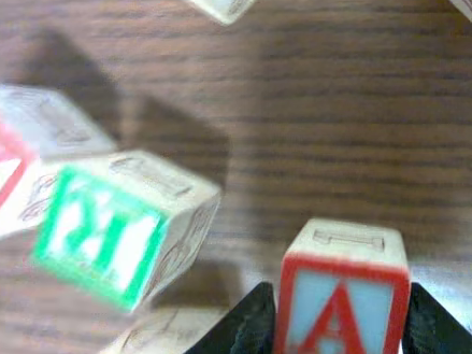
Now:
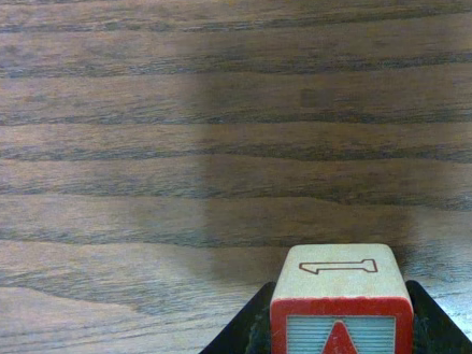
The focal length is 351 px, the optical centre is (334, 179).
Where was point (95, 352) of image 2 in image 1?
out of view
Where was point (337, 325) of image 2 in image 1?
moved
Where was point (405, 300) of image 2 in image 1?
on the gripper
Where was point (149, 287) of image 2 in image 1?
out of view
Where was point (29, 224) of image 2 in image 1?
out of view
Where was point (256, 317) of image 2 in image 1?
on the gripper
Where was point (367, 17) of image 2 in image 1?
out of view
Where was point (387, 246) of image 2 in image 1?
on the gripper
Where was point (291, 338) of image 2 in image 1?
moved
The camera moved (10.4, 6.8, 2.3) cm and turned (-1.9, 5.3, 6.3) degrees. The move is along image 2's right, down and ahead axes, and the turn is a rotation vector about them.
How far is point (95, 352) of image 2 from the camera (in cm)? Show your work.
Match in image 1: out of view, so can't triangulate
Estimated depth ≈ 10.5 cm
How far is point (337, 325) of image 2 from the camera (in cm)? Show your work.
Match in image 1: it moved, so can't triangulate
Estimated depth ≈ 7.0 cm
